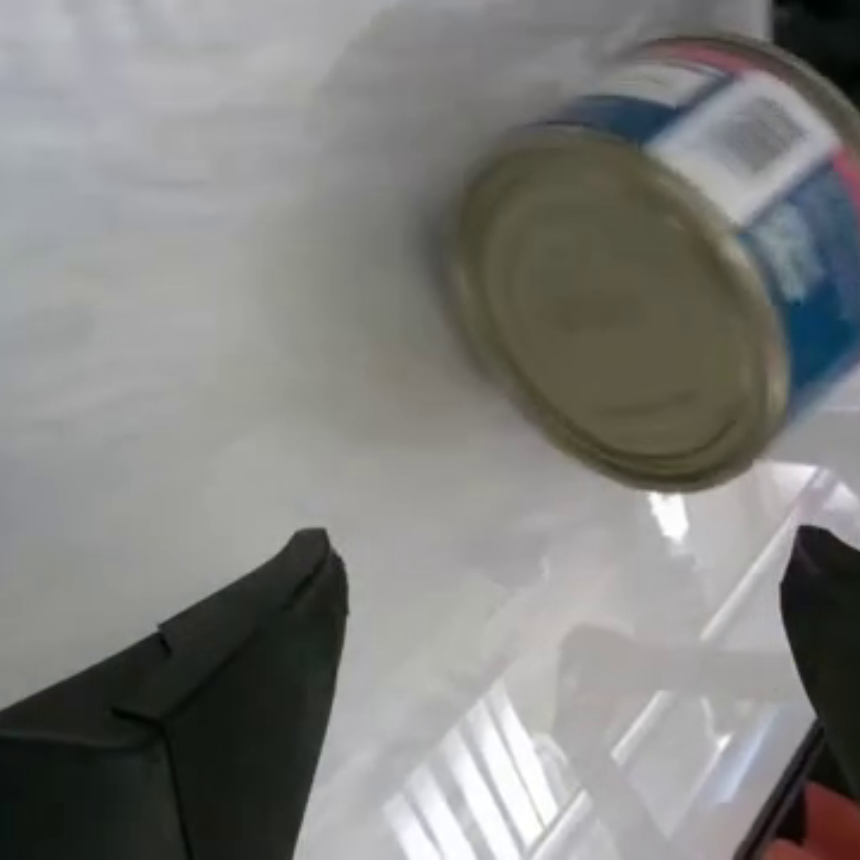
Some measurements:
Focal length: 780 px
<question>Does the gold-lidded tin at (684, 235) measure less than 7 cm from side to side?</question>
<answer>no</answer>
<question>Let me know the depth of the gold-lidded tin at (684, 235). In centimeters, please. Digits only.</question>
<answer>12.7</answer>
